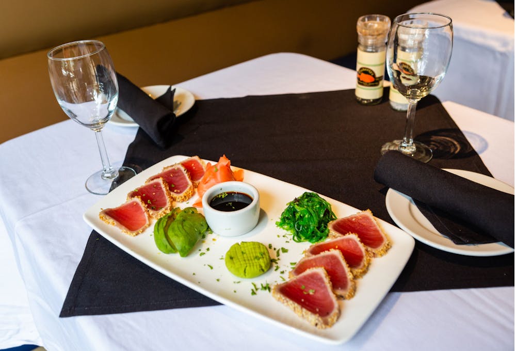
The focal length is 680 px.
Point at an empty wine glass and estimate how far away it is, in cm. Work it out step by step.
Location: (88, 99)
Endpoints: (74, 42), (112, 188)
Size in the image = √((112 - 74)² + (188 - 42)²) = 151 px
True size ≈ 18.6 cm
Depth = focal length × true size / size in the image = 680 × 18.6 / 151 = 83.8 cm
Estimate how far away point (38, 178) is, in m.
0.92
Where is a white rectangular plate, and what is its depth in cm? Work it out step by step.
Location: (267, 233)
Endpoints: (83, 217), (388, 289)
Size in the image = √((388 - 83)² + (289 - 217)²) = 313 px
True size ≈ 33.9 cm
Depth = focal length × true size / size in the image = 680 × 33.9 / 313 = 73.6 cm
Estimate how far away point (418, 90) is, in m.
0.87
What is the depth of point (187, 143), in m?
0.98
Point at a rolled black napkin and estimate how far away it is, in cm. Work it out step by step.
Location: (148, 110)
Endpoints: (116, 78), (172, 134)
Size in the image = √((172 - 116)² + (134 - 78)²) = 79 px
True size ≈ 11.5 cm
Depth = focal length × true size / size in the image = 680 × 11.5 / 79 = 99.0 cm
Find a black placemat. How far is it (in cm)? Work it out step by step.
Location: (302, 161)
Endpoints: (92, 235), (472, 152)
Size in the image = √((472 - 92)² + (235 - 152)²) = 389 px
True size ≈ 53.7 cm
Depth = focal length × true size / size in the image = 680 × 53.7 / 389 = 93.9 cm
